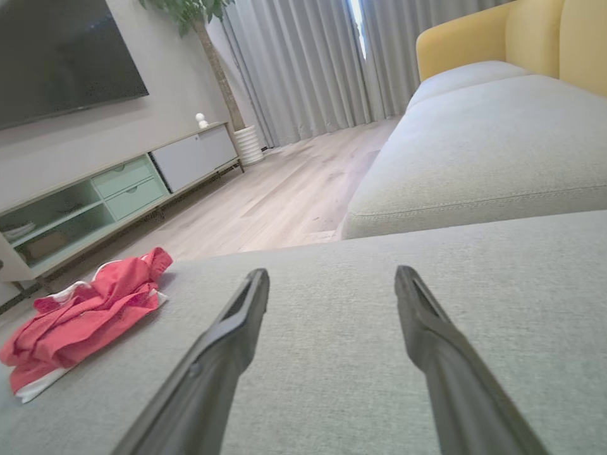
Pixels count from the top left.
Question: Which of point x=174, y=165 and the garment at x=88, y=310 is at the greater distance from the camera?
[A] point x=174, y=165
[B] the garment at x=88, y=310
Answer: A

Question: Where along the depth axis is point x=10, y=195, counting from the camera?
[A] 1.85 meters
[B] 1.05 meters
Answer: A

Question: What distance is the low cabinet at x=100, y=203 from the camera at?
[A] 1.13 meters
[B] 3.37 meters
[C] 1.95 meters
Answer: C

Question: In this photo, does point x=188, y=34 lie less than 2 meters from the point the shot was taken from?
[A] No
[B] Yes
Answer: A

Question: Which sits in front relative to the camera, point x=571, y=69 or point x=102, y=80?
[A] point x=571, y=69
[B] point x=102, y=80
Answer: A

